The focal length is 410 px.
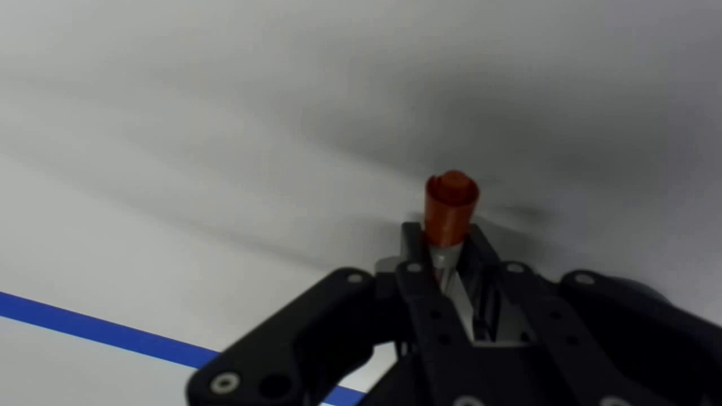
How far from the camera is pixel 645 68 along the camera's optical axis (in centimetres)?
13.9

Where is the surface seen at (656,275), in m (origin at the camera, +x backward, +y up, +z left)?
(-0.193, -0.033, -0.136)

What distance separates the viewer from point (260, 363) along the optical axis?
3.44 inches

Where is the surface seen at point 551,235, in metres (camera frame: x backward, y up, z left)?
(-0.183, -0.014, -0.083)

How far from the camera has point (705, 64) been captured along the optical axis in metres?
0.14

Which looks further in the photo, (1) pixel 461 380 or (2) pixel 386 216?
(2) pixel 386 216

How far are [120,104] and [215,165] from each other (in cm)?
4.1

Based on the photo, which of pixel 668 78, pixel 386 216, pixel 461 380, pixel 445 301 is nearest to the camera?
pixel 461 380

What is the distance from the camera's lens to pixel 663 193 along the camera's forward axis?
167 millimetres

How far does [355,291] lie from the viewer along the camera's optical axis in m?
0.11

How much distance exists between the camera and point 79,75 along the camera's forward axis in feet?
0.50

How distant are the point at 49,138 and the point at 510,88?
0.18m

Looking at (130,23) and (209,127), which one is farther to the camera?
(209,127)

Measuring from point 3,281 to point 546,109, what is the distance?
0.28 metres

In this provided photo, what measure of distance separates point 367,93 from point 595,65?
0.08m

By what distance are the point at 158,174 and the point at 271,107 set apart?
0.202 feet

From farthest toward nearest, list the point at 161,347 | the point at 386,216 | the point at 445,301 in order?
the point at 161,347, the point at 386,216, the point at 445,301

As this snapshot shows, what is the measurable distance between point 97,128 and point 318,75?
93mm

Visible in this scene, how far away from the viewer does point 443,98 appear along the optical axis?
150 millimetres

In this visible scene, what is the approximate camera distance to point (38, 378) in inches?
11.01

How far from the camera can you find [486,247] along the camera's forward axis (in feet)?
0.47

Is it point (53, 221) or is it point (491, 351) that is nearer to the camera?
point (491, 351)

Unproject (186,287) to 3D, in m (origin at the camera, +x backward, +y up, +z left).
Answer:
(-0.218, -0.044, 0.094)
